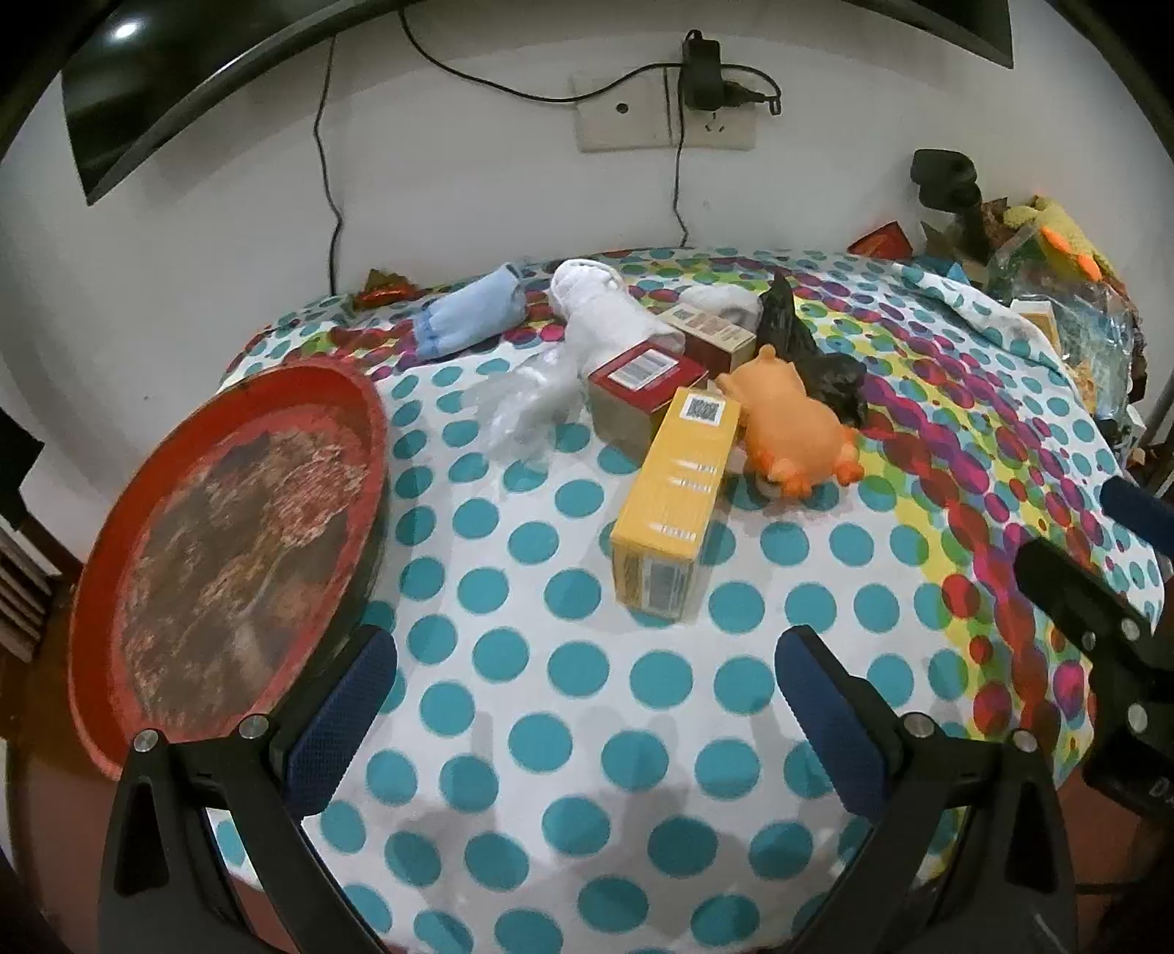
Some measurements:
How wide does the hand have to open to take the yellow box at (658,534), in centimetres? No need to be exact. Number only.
3

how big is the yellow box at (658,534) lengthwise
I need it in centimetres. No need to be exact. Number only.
10

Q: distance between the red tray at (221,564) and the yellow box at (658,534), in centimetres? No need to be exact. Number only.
28

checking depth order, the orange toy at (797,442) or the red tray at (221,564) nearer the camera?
orange toy

